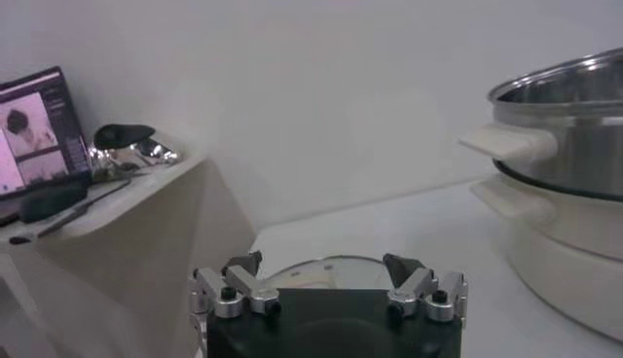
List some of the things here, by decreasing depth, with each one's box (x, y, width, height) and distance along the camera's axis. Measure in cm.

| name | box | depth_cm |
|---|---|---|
| laptop | [0, 67, 91, 159] | 72.6 |
| shiny silver object | [89, 137, 92, 45] | 66.0 |
| shiny silver object | [489, 49, 134, 151] | 38.5 |
| white electric steamer pot | [460, 49, 163, 291] | 24.8 |

